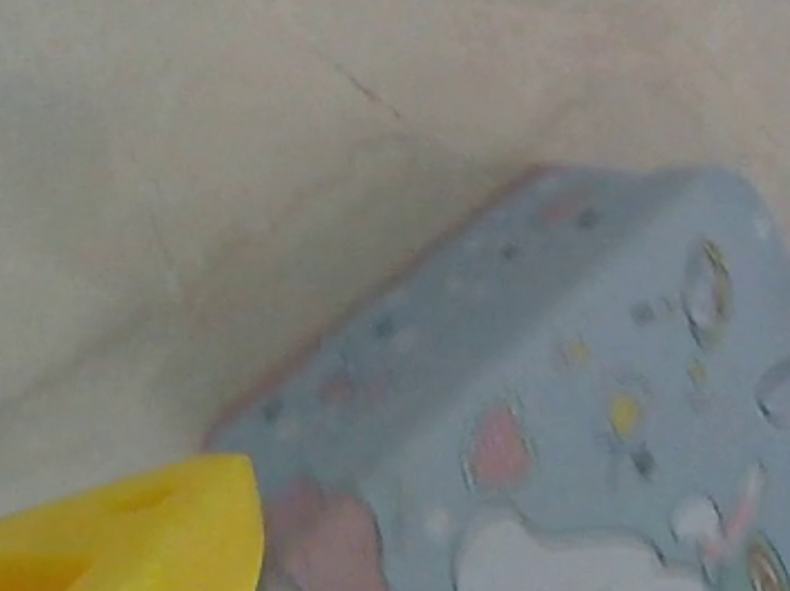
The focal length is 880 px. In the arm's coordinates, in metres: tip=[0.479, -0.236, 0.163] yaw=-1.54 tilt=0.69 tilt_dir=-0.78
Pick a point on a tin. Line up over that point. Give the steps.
Tin: pixel (565, 410)
Where the gripper would land: (235, 313)
Offset right in the picture ≈ 0.046 m
Offset up in the picture ≈ -0.011 m
Picture right, in the arm's axes = (cos(yaw), sin(yaw)) = (cos(-1.54), sin(-1.54)) = (0.031, -1.000)
Picture up, in the arm's axes = (-sin(yaw), cos(yaw)) = (1.000, 0.031)
Move = offset right × picture right + offset up × picture up = 0.046 × (0.031, -1.000) + (-0.011) × (1.000, 0.031) = (-0.010, -0.046) m
New position = tip + move = (0.479, -0.236) + (-0.010, -0.046) = (0.469, -0.282) m
Distance to move = √((-0.010)² + (-0.046)²) = 0.047 m
Already lined up (within 0.02 m)? 0.047 ≥ 0.02, so no
